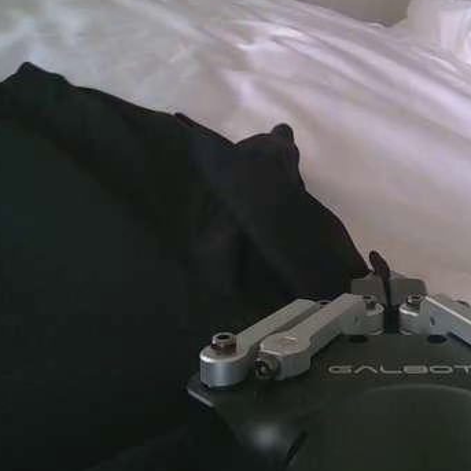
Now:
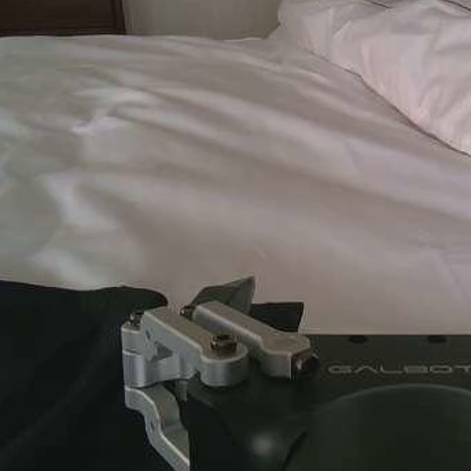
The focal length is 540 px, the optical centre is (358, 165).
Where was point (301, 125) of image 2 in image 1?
[443, 91]
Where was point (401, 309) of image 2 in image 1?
out of view
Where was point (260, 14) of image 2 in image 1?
[374, 11]
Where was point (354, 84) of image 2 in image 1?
out of view
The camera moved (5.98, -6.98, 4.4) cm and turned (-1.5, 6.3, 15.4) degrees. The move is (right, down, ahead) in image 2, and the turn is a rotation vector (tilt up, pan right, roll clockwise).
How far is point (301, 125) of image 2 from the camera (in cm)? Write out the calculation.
Same point in image 1: (443, 91)
Lens distortion: small
With the camera's turn undone = (443, 91) rotated by (1.5, -6.3, -15.4) degrees = (360, 65)
Shift in y = 65 - 125 = -60 px
Pixels from centre = 65 - 165 = -100 px
Depth = (focal length * move down - pixels from centre * move ahead) / shift = (540 * (-6.98) - (-100) * 4.4) / (-60) = (-3769.2 - (-440)) / (-60) = -3329.2 / (-60) = 55.5 cm
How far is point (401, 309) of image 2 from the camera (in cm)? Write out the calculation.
Same point in image 1: out of view, so can't triangulate
Depth ~ 30.7 cm
